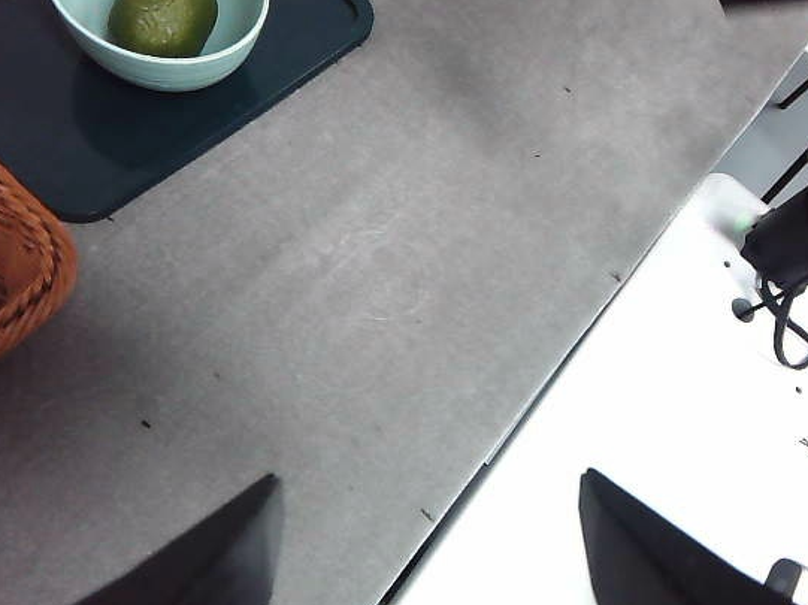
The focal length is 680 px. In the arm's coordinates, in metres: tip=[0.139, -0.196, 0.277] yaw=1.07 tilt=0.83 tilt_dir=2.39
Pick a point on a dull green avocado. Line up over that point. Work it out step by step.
Dull green avocado: at (165, 12)
Where the gripper would land: (307, 595)
Offset right in the picture ≈ -0.111 m
Offset up in the picture ≈ 0.315 m
Picture right, in the arm's axes = (cos(yaw), sin(yaw)) = (cos(1.07), sin(1.07)) = (0.480, 0.877)
Picture up, in the arm's axes = (-sin(yaw), cos(yaw)) = (-0.877, 0.480)
Move = offset right × picture right + offset up × picture up = -0.111 × (0.480, 0.877) + 0.315 × (-0.877, 0.480) = (-0.330, 0.054) m
Goal = tip + move = (0.139, -0.196) + (-0.330, 0.054) = (-0.191, -0.142) m
Length of the move = √((-0.330)² + 0.054²) = 0.334 m
Lined up before moving (within 0.02 m)? 0.334 ≥ 0.02, so no
